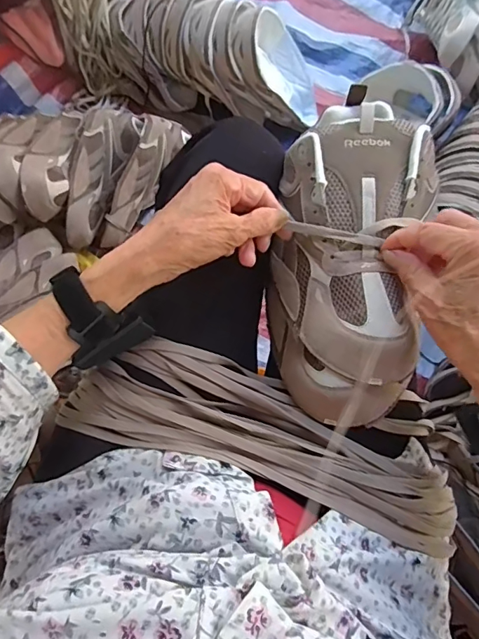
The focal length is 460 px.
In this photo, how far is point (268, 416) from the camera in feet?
1.274

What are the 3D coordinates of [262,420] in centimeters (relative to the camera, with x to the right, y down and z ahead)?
(1.9, 8.7, 38.9)

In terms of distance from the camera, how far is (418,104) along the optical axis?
1.040 metres

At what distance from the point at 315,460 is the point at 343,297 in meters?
0.133

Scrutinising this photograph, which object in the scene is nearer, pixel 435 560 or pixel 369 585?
pixel 369 585

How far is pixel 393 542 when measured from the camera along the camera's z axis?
0.351 m

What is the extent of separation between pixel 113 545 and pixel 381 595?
19.2 centimetres

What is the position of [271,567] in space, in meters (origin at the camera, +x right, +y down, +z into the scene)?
(0.019, 0.148, 0.267)

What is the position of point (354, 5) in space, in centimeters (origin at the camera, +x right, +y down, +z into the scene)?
(27.3, -74.6, 113.8)

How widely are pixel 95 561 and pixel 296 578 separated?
124mm

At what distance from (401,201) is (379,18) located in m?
0.980

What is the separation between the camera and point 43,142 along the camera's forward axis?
2.531ft

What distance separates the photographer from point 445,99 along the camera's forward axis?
0.885m

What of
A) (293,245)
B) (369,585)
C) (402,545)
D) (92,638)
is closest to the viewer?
(92,638)

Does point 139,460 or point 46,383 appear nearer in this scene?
point 46,383

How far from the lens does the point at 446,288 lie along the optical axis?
1.039 ft

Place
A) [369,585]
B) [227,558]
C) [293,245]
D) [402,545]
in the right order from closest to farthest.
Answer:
[227,558] < [369,585] < [402,545] < [293,245]

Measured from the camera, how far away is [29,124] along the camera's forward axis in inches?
31.12

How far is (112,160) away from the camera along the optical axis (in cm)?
80.8

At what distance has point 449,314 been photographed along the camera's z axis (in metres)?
0.310

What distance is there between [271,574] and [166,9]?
98.1cm

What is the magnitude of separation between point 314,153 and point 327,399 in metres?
0.204

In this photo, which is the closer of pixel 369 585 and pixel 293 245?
pixel 369 585
